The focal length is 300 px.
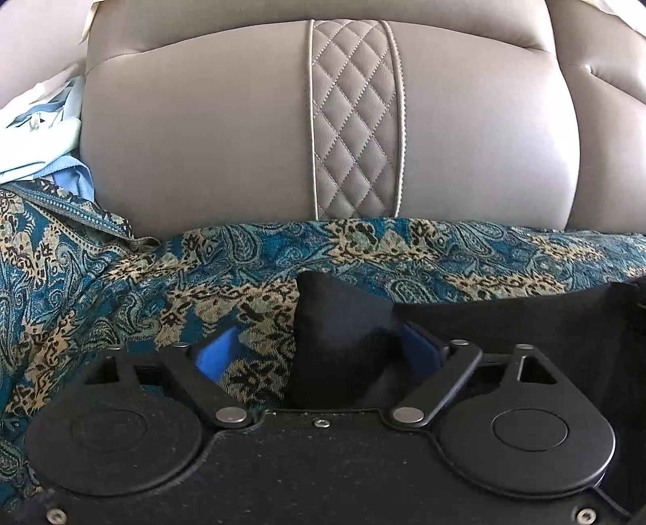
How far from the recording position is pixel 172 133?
0.880ft

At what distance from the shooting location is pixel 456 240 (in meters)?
0.275

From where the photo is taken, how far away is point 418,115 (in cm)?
25.8

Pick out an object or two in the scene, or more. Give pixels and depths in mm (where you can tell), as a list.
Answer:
- teal paisley throw (121, 283): 240 mm
- black pants (343, 323)

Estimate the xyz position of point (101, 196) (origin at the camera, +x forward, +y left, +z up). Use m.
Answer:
(0.293, 0.272, 0.070)

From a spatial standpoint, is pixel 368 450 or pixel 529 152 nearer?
pixel 368 450

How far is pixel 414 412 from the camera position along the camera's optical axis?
2.37 inches

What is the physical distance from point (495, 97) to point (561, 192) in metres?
0.163

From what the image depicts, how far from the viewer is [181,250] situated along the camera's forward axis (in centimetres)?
29.0

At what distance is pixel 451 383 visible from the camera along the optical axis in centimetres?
7.1

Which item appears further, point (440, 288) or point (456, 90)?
point (456, 90)

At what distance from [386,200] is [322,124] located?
9.7 centimetres

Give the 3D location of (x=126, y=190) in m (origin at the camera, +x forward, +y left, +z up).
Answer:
(0.290, 0.226, 0.073)

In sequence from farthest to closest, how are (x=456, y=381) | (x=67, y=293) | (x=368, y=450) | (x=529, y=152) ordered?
(x=529, y=152) > (x=67, y=293) > (x=456, y=381) > (x=368, y=450)

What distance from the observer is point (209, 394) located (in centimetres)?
6.6

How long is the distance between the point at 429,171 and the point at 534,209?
0.166 meters

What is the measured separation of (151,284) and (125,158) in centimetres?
15.7

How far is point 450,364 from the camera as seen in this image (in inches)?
3.21
